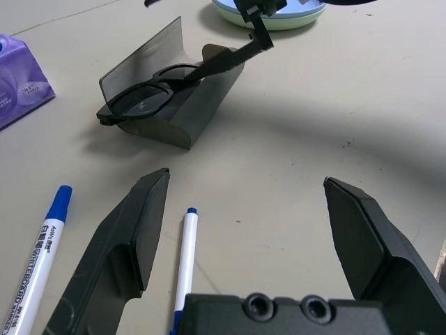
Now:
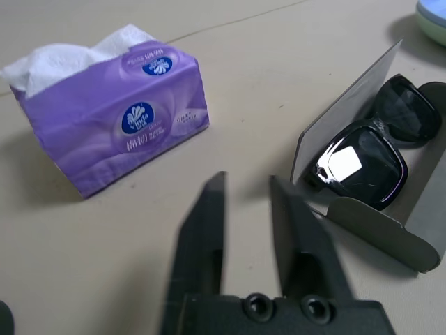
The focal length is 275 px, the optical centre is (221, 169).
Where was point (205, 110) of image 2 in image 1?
[46, 83]
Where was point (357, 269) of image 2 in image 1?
[156, 158]
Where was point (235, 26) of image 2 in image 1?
[77, 18]
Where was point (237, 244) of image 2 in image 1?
[80, 163]
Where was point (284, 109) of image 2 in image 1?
hidden
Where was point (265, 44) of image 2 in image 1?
[104, 31]
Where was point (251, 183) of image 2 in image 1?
[90, 127]
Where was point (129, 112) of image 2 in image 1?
out of view
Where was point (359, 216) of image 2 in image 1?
[151, 126]
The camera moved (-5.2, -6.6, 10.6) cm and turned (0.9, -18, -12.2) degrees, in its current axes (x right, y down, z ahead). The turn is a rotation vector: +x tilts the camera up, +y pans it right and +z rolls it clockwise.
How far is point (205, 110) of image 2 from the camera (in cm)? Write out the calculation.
In image 1: (46, 83)
Lens distortion: small
With the camera's turn undone = (46, 83) rotated by (-0.9, 18, 12.2) degrees = (168, 76)
Disparity in x = 168 - 205 = -37 px
Pixels from centre = 168 - 221 = -53 px
Depth = (focal length * move right - pixels from centre * move ahead) / disparity = (275 * (-5.2) - (-53) * 10.6) / (-37) = (-1430 - (-561.8)) / (-37) = -868.2 / (-37) = 23.5 cm
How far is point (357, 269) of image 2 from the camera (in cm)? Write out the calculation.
In image 1: (156, 158)
Lens distortion: small
With the camera's turn undone = (156, 158) rotated by (-0.9, 18, 12.2) degrees = (246, 158)
Disparity in x = 246 - 357 = -111 px
Pixels from centre = 246 - 221 = 25 px
Depth = (focal length * move right - pixels from centre * move ahead) / disparity = (275 * (-5.2) - 25 * 10.6) / (-111) = (-1430 - 265) / (-111) = -1695 / (-111) = 15.3 cm
